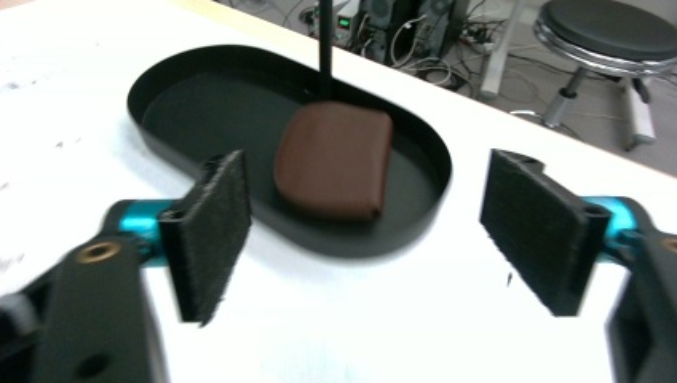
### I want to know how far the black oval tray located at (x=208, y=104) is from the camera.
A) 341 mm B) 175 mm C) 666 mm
A

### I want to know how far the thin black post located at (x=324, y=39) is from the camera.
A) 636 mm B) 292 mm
B

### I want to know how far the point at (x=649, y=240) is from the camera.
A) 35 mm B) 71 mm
B

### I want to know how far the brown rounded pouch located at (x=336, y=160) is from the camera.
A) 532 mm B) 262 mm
B

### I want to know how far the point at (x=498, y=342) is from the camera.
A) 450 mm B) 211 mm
B

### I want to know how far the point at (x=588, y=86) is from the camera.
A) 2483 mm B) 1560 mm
B

